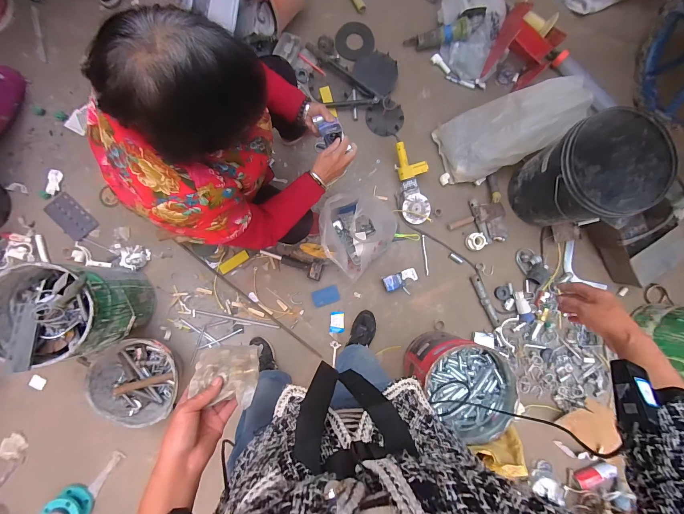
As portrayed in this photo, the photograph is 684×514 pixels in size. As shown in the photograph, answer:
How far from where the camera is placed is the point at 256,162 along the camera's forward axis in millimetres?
648

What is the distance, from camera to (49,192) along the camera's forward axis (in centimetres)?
122.0

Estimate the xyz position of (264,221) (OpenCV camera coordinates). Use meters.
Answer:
(-0.186, -0.084, 0.743)

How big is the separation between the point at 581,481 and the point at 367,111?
1.738 metres

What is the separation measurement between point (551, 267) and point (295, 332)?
3.713 feet

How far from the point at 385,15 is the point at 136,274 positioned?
1.496 meters

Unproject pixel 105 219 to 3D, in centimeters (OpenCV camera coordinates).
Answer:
(-93.8, -14.9, 123.0)

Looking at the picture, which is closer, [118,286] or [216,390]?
[216,390]

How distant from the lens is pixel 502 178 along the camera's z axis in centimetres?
136.8

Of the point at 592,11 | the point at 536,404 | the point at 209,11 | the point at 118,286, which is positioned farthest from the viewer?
the point at 592,11

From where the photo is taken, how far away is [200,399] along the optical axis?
41.4 centimetres

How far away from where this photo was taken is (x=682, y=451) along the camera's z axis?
29.4 cm

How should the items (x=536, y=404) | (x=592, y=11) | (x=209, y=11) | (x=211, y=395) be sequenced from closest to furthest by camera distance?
(x=211, y=395), (x=209, y=11), (x=536, y=404), (x=592, y=11)

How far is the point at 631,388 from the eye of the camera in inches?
13.29

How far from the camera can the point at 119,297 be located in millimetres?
987

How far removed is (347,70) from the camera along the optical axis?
133.5 cm

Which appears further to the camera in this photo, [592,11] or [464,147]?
[592,11]

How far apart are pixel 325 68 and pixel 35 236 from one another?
1.346 metres

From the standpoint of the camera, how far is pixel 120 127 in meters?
0.464

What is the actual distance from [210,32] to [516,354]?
4.727 ft

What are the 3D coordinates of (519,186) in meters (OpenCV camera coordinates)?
(0.730, -0.291, 1.273)

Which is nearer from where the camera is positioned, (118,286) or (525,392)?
(118,286)

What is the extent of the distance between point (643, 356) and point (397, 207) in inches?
38.98
